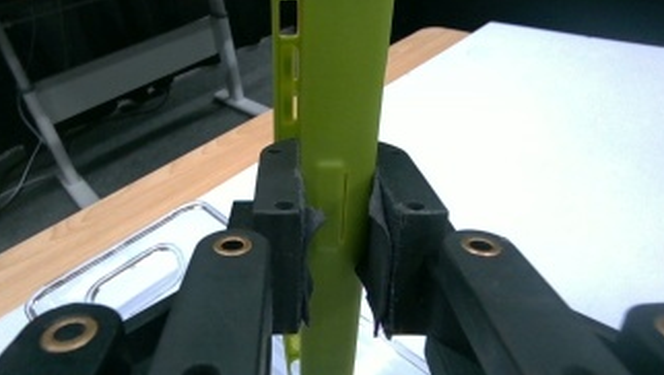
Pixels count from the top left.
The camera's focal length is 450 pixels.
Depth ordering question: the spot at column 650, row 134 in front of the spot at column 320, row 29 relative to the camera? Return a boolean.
False
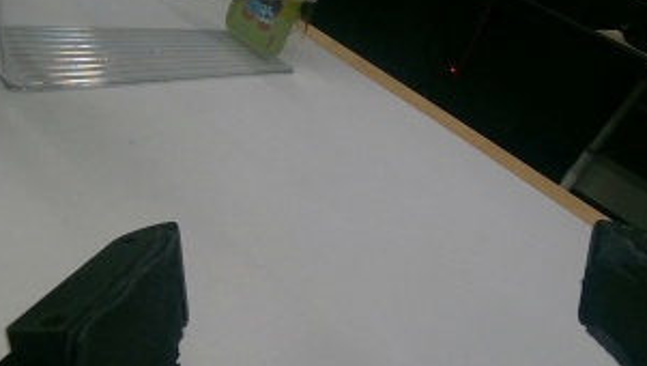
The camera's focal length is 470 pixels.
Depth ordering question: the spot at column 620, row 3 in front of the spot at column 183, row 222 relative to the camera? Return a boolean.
False
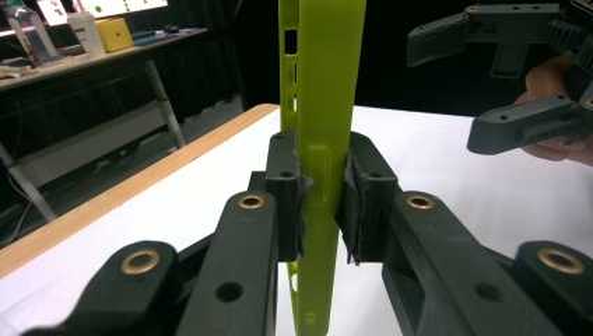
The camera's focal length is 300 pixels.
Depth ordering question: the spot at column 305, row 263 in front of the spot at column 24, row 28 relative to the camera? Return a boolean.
True
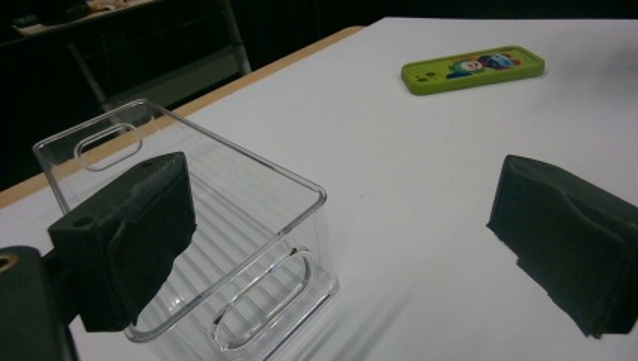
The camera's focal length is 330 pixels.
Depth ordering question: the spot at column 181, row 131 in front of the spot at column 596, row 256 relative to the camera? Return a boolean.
False
